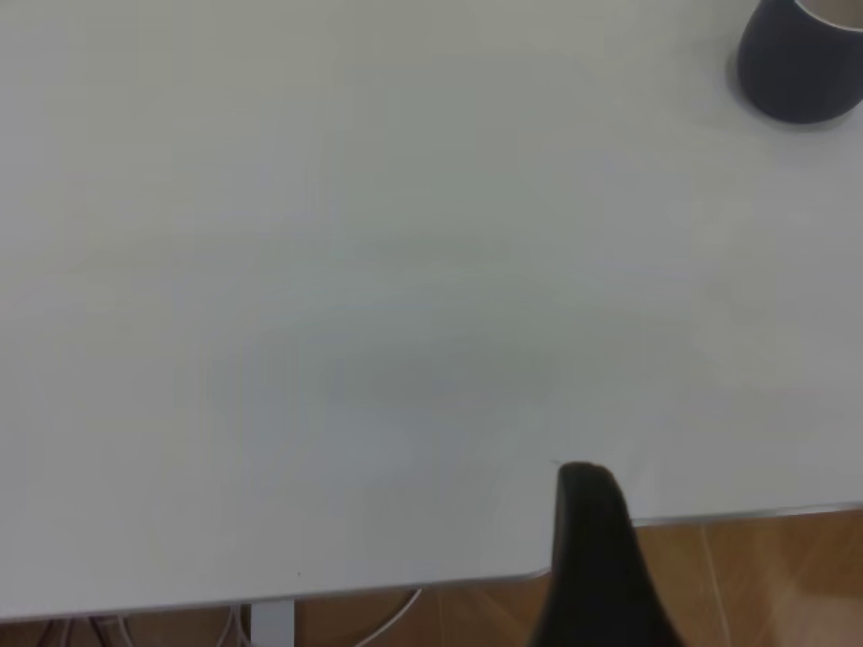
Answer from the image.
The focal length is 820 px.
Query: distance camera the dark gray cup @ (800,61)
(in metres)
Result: 0.46 m
